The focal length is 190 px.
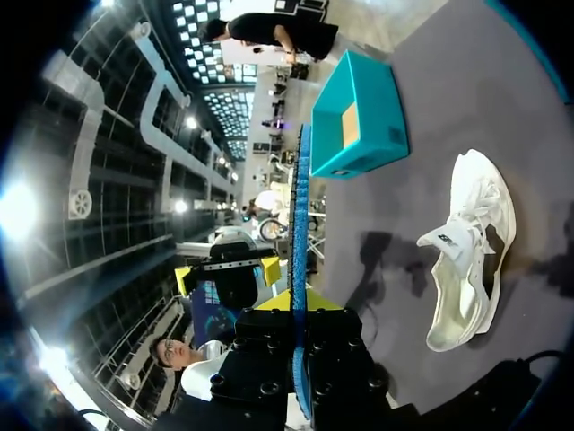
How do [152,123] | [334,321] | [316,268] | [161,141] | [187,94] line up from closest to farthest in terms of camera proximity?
[334,321], [316,268], [152,123], [161,141], [187,94]

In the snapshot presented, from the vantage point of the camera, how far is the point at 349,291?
661 mm

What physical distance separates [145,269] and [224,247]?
5955mm

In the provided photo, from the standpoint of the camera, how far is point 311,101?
3863 millimetres

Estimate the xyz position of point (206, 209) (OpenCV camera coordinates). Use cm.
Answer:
(-367.8, -44.0, 686.8)

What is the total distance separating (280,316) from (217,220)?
7613mm

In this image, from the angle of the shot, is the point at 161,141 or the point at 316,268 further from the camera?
the point at 161,141

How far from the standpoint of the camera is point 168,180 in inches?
202.66

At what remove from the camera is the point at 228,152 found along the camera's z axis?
7.029 metres

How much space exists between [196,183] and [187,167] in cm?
87.2

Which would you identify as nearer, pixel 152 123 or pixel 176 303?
pixel 152 123

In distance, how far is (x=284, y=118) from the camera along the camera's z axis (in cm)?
625.5

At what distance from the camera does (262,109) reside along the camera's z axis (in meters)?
6.157

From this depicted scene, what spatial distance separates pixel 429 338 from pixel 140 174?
604.2 centimetres

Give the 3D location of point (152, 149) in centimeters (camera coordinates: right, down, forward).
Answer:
(-441.7, -213.4, 408.8)

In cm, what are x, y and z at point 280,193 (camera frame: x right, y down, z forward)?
(-27.0, -38.4, 264.0)

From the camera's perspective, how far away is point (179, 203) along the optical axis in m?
5.951

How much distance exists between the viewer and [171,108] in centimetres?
443.5

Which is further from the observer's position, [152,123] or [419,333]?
[152,123]

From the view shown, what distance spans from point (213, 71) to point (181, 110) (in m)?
1.839

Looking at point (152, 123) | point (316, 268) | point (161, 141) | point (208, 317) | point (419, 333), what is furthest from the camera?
point (161, 141)

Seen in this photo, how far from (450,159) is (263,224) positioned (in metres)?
3.115

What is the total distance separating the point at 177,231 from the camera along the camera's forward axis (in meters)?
5.898
